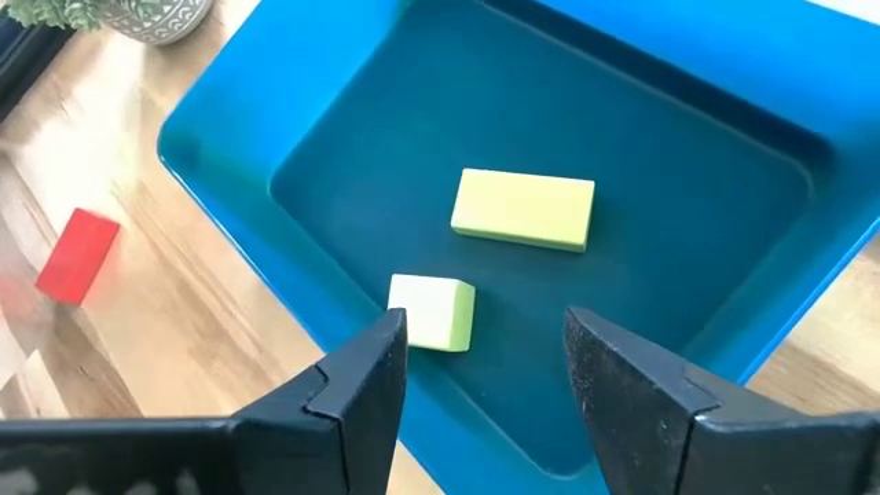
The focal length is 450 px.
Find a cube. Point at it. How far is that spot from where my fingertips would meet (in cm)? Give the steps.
Where the fingertips would meet: at (490, 325), depth ≈ 10.9 cm
Cube: at (433, 312), depth ≈ 19.0 cm
Ahead = object depth − fingertip depth = 19.0 − 10.9 = 8.1 cm
Right of the fingertips ≈ -1.6 cm
Down from the fingertips ≈ 0.9 cm
Distance = √(ahead² + right² + down²) = √(8.1² + (-1.6)² + 0.9²) = 8.3 cm
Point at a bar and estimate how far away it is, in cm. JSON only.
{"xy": [523, 211], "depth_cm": 19.9}
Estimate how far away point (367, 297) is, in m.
0.232
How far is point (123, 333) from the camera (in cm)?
28.1
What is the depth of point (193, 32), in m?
0.333
